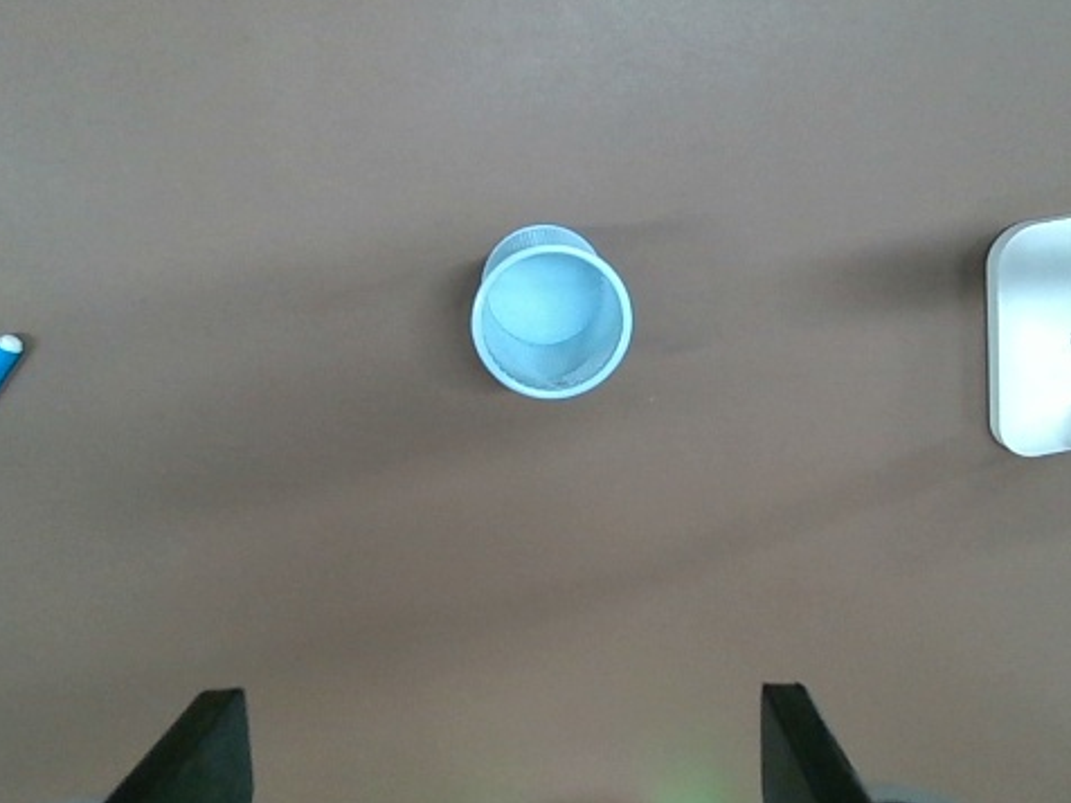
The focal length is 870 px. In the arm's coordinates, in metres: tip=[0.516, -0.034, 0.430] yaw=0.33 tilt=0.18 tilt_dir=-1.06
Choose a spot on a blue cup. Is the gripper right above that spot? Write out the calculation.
Blue cup: at (550, 311)
Going straight down, the gripper lands at: (519, 289)
Offset right in the image ≈ 0.020 m
Offset up in the image ≈ -0.015 m
Image right, in the arm's axes = (cos(yaw), sin(yaw)) = (cos(0.33), sin(0.33)) = (0.946, 0.324)
Image up, in the arm's axes = (-sin(yaw), cos(yaw)) = (-0.324, 0.946)
Move = offset right × image right + offset up × image up = 0.020 × (0.946, 0.324) + (-0.015) × (-0.324, 0.946) = (0.024, -0.008) m
Goal = tip + move = (0.516, -0.034) + (0.024, -0.008) = (0.540, -0.042) m
Distance to move = √(0.024² + (-0.008)²) = 0.025 m
Lined up (within 0.02 m)? 0.025 ≥ 0.02, so no
